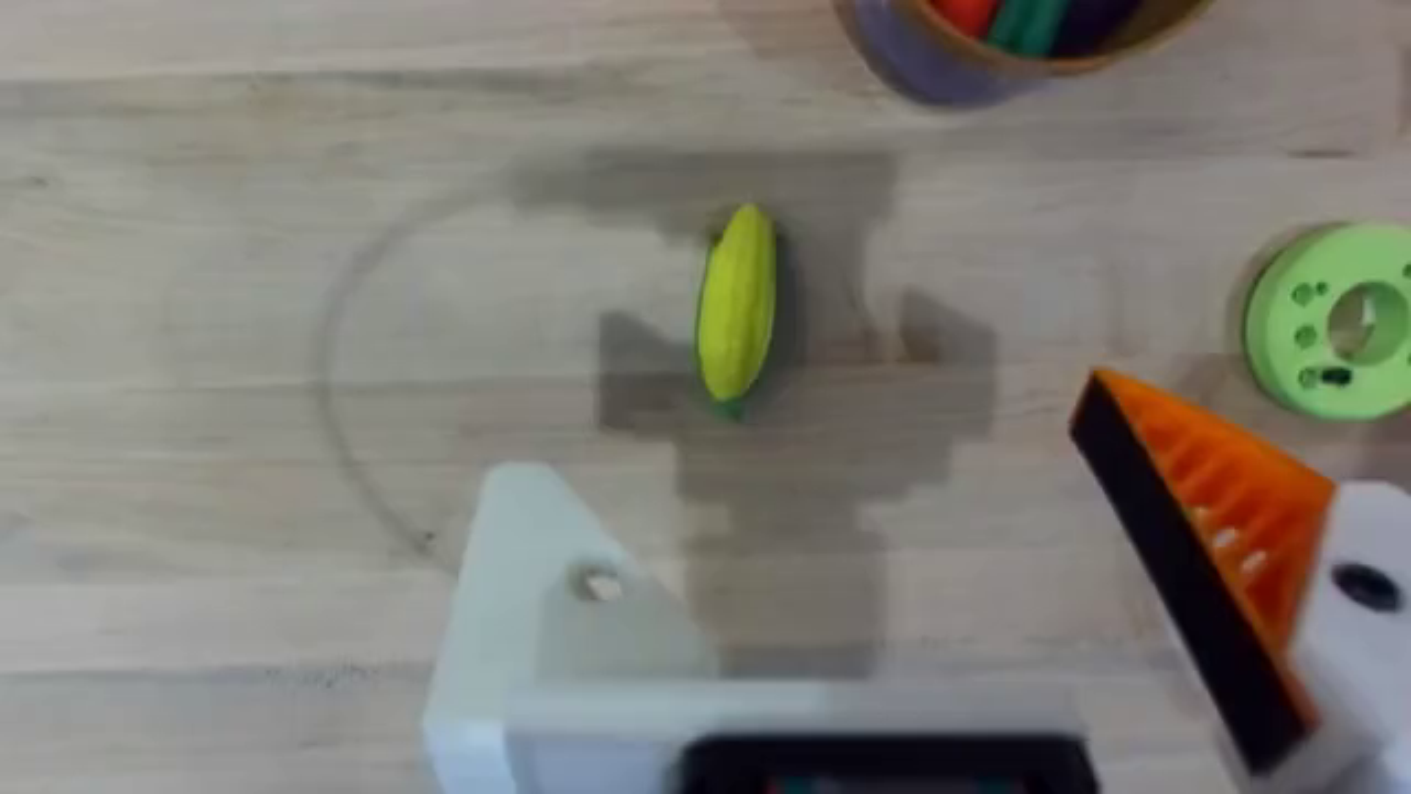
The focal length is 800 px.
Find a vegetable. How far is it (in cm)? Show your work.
Pixel: (739, 303)
Edges: (728, 404), (745, 206)
Span in the image = sqrt((745 - 728)^2 + (404 - 206)^2) = 199 px
Actual span ≈ 8.8 cm
Depth = focal length * actual span / span in the image = 800 * 8.8 / 199 = 35.4 cm
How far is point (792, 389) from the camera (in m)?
0.39
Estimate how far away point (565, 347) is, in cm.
38.7
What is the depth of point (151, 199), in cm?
38.1
